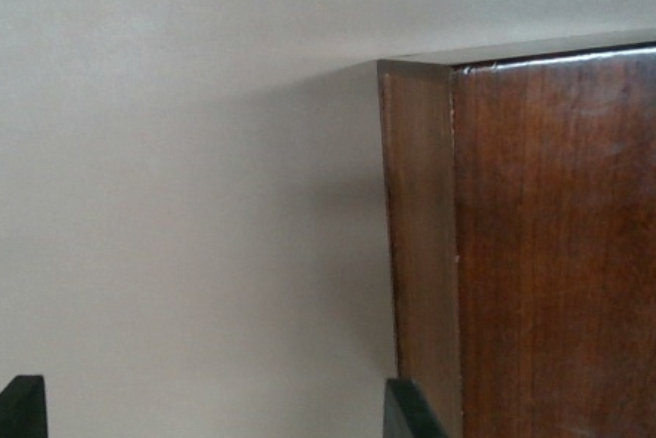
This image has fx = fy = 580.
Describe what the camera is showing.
A reddish-brown, wood-grained piece with squared edges and some small chips fills the right side of the view. Behind it is a plain, pale surface with soft shadows. Two dark gripper tips poke in along the bottom edge.

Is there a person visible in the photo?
No, nobody can be seen in the photo.

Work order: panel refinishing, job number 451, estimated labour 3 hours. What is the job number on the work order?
The job number is 451.

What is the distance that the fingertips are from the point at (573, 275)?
272 mm

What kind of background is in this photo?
A plain, pale beige-grey surface

